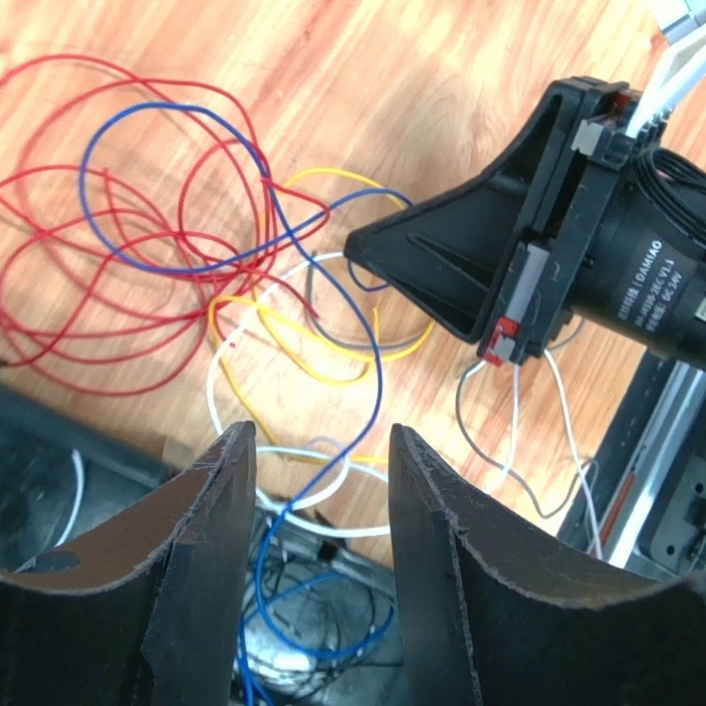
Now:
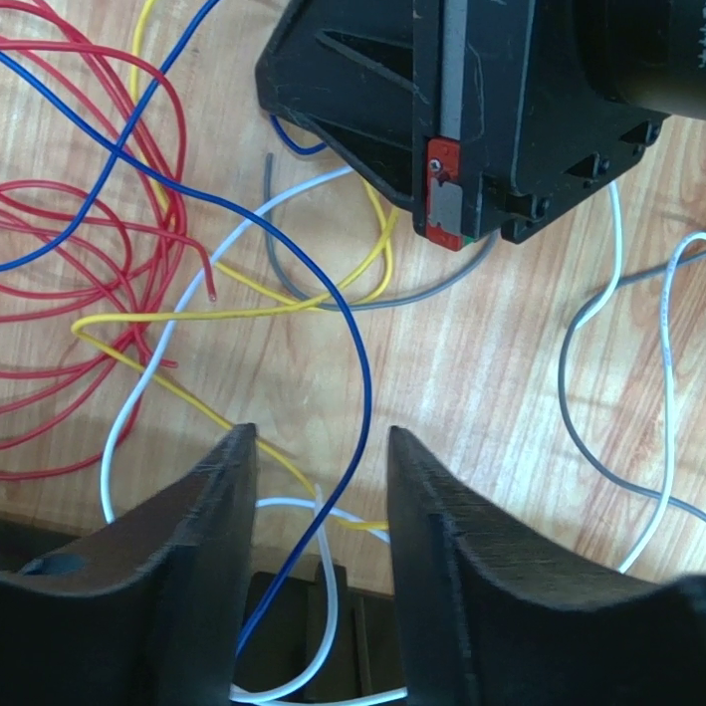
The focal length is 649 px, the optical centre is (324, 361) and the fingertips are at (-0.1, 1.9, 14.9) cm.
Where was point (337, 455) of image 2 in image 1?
[313, 420]
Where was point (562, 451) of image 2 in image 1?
[450, 442]
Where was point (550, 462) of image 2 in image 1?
[442, 447]
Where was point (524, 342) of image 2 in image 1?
[435, 378]
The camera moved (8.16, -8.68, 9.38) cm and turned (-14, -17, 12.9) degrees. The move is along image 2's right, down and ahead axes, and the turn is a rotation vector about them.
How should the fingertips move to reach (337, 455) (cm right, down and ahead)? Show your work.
Same point in image 1: (313, 420)
Lens distortion: small
With the camera's turn undone = (313, 420) rotated by (14, 17, -12.9) degrees = (506, 238)
Disparity in y = 238 - 455 = -217 px
Pixels from centre = 238 - 361 = -123 px
Depth = (focal length * move down - pixels from centre * move ahead) / disparity = (649 * (-8.68) - (-123) * 9.38) / (-217) = (-5633.32 - (-1153.74)) / (-217) = -4479.58 / (-217) = 20.6 cm
Right of the camera = (x - centre x) * depth / focal length = (337 - 324) * 20.6 / 649 = 0.4 cm
Down from the camera = (y - centre y) * depth / focal length = (455 - 361) * 20.6 / 649 = 3.0 cm
From the fingertips = (right, down, depth) - fingertips = (0.4, 3.0, 20.6) - (-0.1, 1.9, 14.9) = (0.5, 1.1, 5.7) cm
Would closing now pinch that exact spot? no
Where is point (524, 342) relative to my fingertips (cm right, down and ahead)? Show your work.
Same point in image 1: (435, 378)
Lens distortion: small
With the camera's turn undone = (435, 378) rotated by (14, 17, -12.9) degrees = (638, 158)
Disparity in y = 158 - 342 = -184 px
Pixels from centre = 158 - 361 = -203 px
Depth = (focal length * move down - pixels from centre * move ahead) / disparity = (649 * (-8.68) - (-203) * 9.38) / (-184) = (-5633.32 - (-1904.14)) / (-184) = -3729.18 / (-184) = 20.3 cm
Right of the camera = (x - centre x) * depth / focal length = (524 - 324) * 20.3 / 649 = 6.3 cm
Down from the camera = (y - centre y) * depth / focal length = (342 - 361) * 20.3 / 649 = -0.6 cm
From the fingertips = (right, down, depth) - fingertips = (6.3, -0.6, 20.3) - (-0.1, 1.9, 14.9) = (6.4, -2.5, 5.4) cm
Would closing now pinch that exact spot? no
